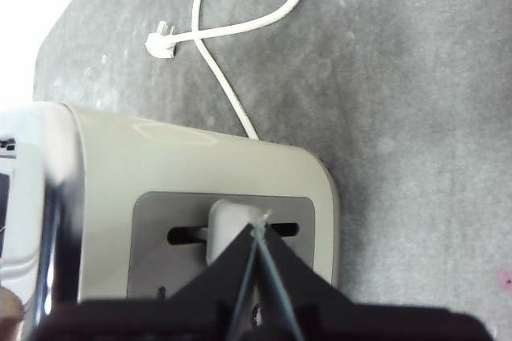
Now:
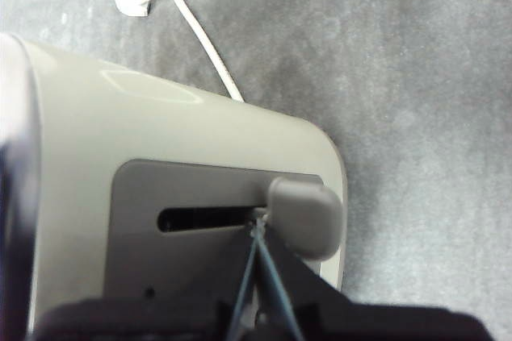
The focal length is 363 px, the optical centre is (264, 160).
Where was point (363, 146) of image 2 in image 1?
[353, 169]
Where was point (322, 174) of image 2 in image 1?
[313, 197]
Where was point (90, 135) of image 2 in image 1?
[117, 176]
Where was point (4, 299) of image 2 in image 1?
[60, 289]
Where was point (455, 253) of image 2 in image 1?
[430, 263]
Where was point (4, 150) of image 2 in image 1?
[61, 187]
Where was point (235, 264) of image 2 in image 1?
on the gripper
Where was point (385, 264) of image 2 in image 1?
[373, 274]
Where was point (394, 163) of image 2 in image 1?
[378, 184]
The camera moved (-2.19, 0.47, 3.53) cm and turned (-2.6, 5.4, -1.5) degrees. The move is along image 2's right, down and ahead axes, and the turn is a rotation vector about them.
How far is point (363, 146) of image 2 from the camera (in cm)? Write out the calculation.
Same point in image 1: (353, 169)
Lens distortion: small
With the camera's turn undone = (353, 169) rotated by (2.6, -5.4, 1.5) degrees = (317, 154)
Shift in x = 317 − 363 = -46 px
Pixels from centre = 317 − 264 = 53 px
Depth = (focal length × move right − pixels from centre × move ahead) / shift = (363 × (-2.19) − 53 × 3.53) / (-46) = (-794.97 − 187.09) / (-46) = -982.06 / (-46) = 21.3 cm
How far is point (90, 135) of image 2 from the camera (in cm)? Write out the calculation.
Same point in image 1: (117, 176)
Lens distortion: small
With the camera's turn undone = (117, 176) rotated by (2.6, -5.4, 1.5) degrees = (75, 155)
Shift in y = 155 − 135 = 20 px
Pixels from centre = 155 − 160 = -5 px
Depth = (focal length × move down − pixels from centre × move ahead) / shift = (363 × 0.47 − (-5) × 3.53) / 20 = (170.61 − (-17.65)) / 20 = 188.26 / 20 = 9.4 cm
